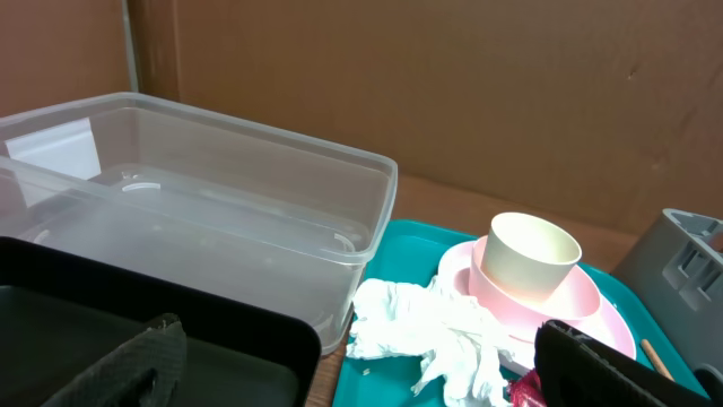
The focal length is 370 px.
Need to know: does aligning with the teal tray @ column 415, row 244 require a leftward move of the jaws?
=> nope
Left of the end effector or right of it, where's the napkin @ column 427, row 322? Tell me briefly.
=> From what I can see, right.
In this wrist-cam shot, is the pink bowl @ column 571, row 305 on the left or the right side of the fingers? Tell me briefly.
=> The pink bowl @ column 571, row 305? right.
how far forward along the approach axis is the napkin @ column 427, row 322 relative to the finger tips
Measure in centimeters. Tell me briefly.
=> Close to 13.8 cm.
In the approach direction, what's the distance between the fingertips and the pink bowl @ column 571, row 305? Measure in centimeters. Tell me briefly.
=> 17.7 cm along the approach axis.
What advance is still needed to bring the fingertips level with the teal tray @ column 415, row 244? Measure in centimeters. Tell me briefly.
=> About 30.4 cm, forward only.
